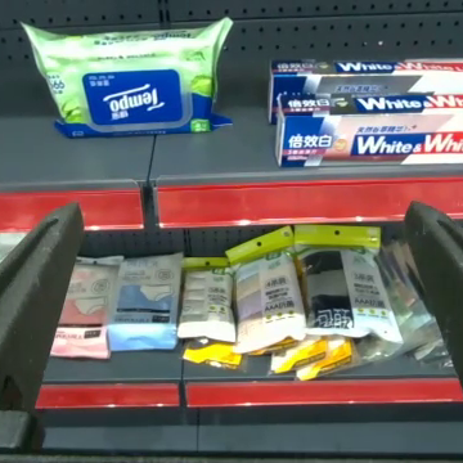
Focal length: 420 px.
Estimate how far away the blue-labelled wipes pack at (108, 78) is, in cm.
40.8
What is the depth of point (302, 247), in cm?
77.3
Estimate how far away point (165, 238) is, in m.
0.821
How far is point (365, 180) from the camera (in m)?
0.380
